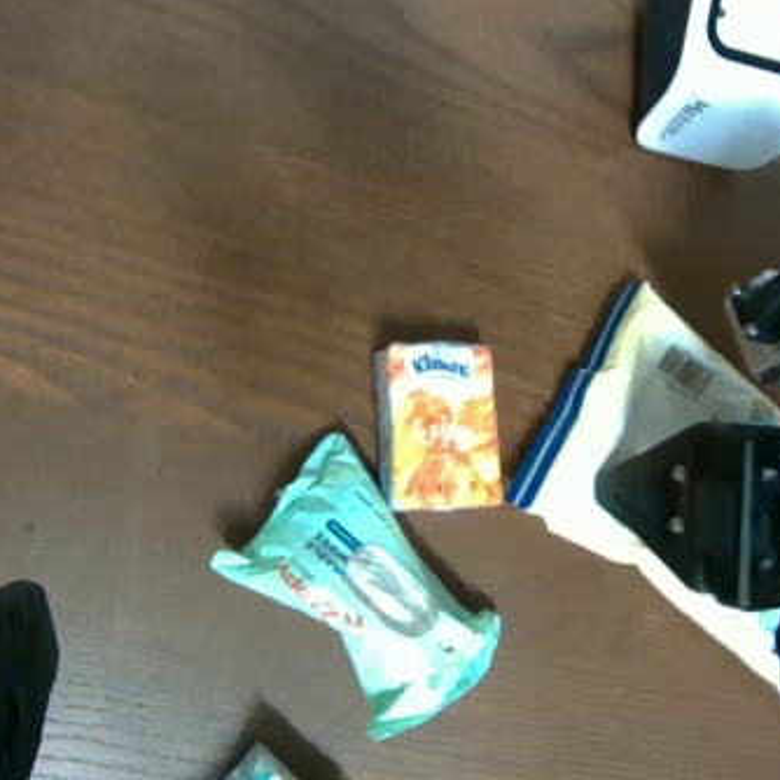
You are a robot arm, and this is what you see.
To be level with the green packet at column 328, row 559, the gripper must still advance 0.170 metres.
To reach the green packet at column 328, row 559, the hand has to go left.
